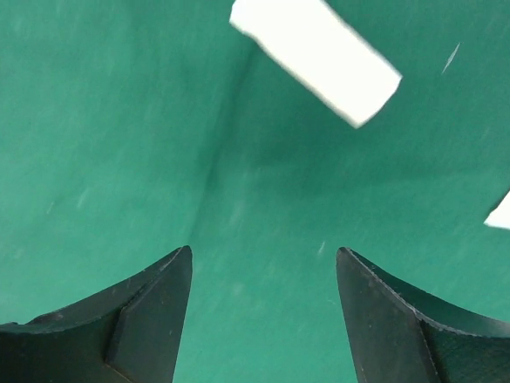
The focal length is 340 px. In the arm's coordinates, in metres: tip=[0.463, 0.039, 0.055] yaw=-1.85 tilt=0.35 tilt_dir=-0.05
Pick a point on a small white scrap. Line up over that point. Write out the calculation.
Small white scrap: at (299, 32)
Where the gripper would land: (270, 209)
Gap right in the image ≈ 0.012 m
Gap up in the image ≈ 0.086 m
Image right, in the arm's axes = (cos(yaw), sin(yaw)) = (cos(-1.85), sin(-1.85)) = (-0.276, -0.961)
Image up, in the arm's axes = (-sin(yaw), cos(yaw)) = (0.961, -0.276)
Move = gap right × image right + gap up × image up = 0.012 × (-0.276, -0.961) + 0.086 × (0.961, -0.276) = (0.079, -0.035) m
Target = tip + move = (0.463, 0.039) + (0.079, -0.035) = (0.542, 0.004) m
Distance to move = √(0.079² + (-0.035)²) = 0.086 m
Lined up before moving (within 0.02 m)? 0.086 ≥ 0.02, so no
